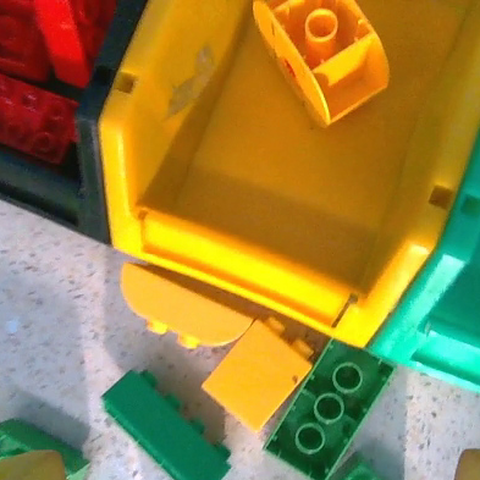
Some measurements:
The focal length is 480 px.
Query: To shove the rounded yellow brick @ (324, 61) toward the middle of the image, which side of it do you press on, left or right?
Result: right
Query: Where would you grab the rounded yellow brick @ (324, 61), its left or right side, to pull it in toward the middle of the image?
Result: left
